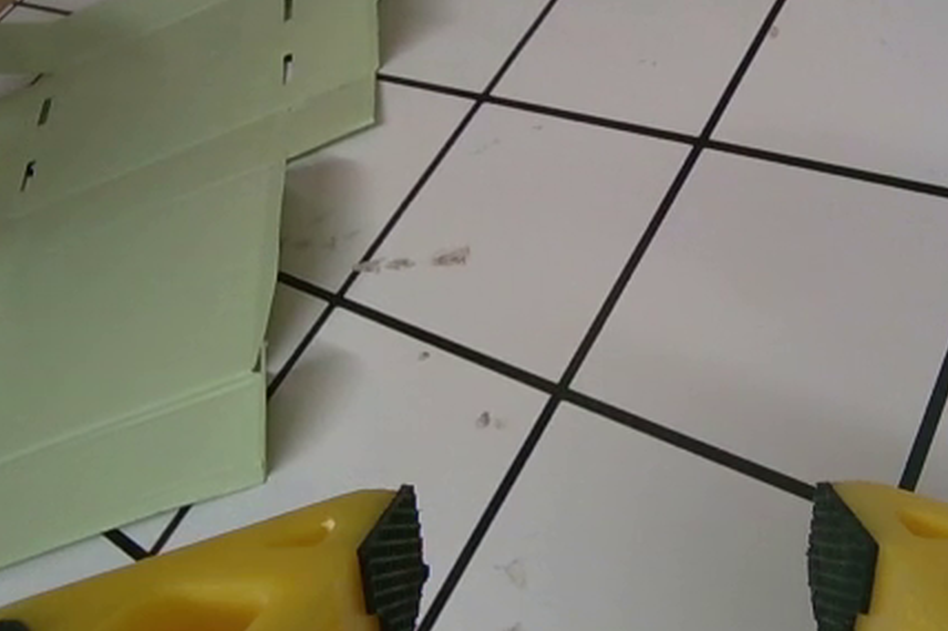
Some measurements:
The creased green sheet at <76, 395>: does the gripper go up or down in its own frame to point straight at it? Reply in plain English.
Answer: In the gripper frame, the vertical direction toward the creased green sheet at <76, 395> is down.
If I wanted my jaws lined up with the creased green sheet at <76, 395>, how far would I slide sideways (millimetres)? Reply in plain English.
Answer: The side offset from the fingertips to the creased green sheet at <76, 395> works out to 192 mm to the left.
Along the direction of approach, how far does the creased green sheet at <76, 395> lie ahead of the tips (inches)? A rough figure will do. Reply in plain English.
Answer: Counting only the direction the gripper points, the creased green sheet at <76, 395> is ahead of the jaw tips by 7 in.
